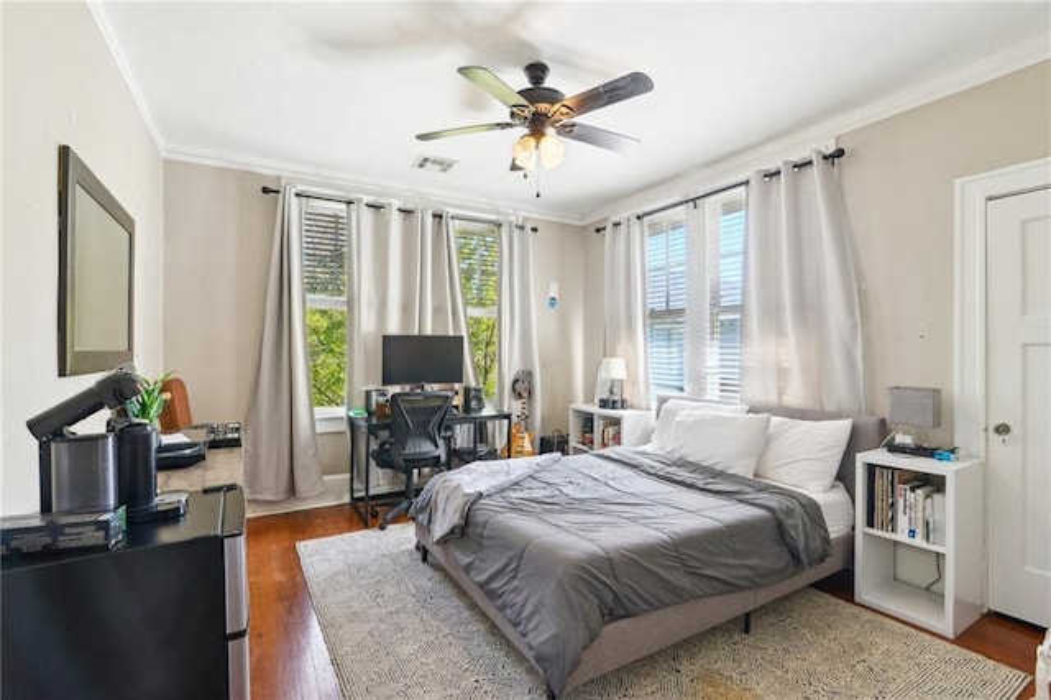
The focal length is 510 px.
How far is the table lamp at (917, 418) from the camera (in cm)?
254.9
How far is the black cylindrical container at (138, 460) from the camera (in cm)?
124.6
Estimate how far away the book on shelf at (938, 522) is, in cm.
244.9
